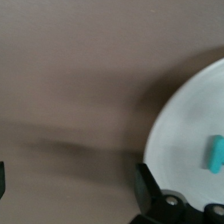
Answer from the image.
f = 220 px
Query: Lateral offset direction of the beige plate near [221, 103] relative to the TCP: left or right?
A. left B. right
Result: B
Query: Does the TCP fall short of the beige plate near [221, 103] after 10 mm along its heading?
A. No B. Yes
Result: B
